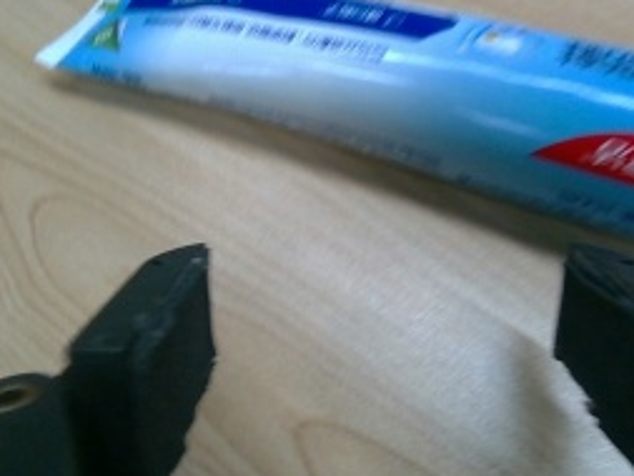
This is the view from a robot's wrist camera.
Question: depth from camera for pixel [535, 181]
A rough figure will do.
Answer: About 12cm

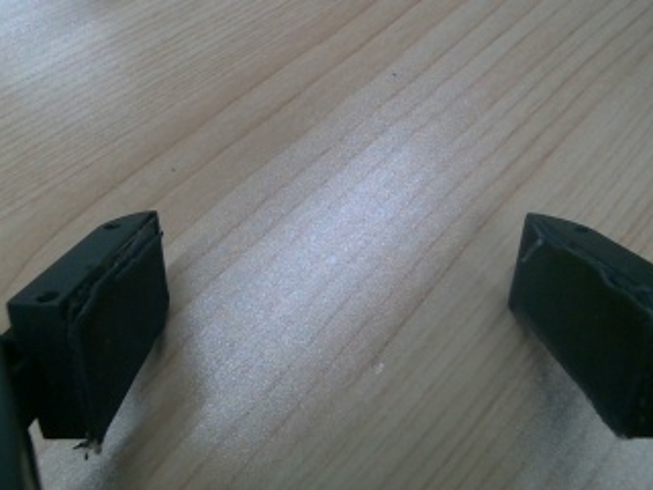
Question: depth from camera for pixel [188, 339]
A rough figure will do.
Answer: About 10cm

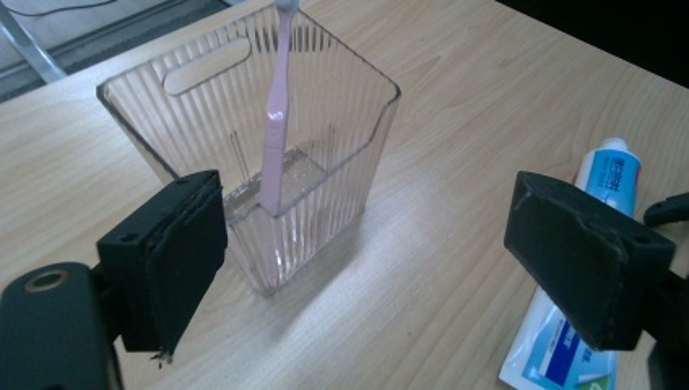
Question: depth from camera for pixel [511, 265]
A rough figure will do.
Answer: About 24cm

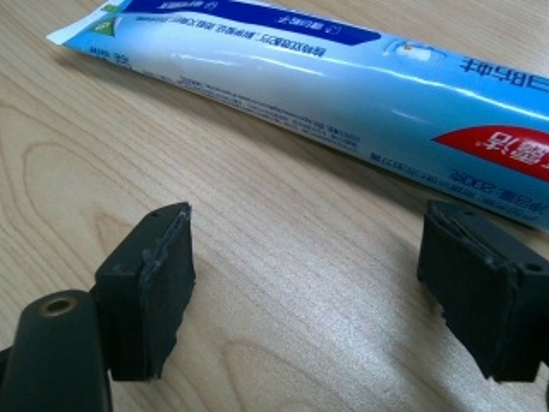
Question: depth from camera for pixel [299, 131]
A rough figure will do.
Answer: About 12cm

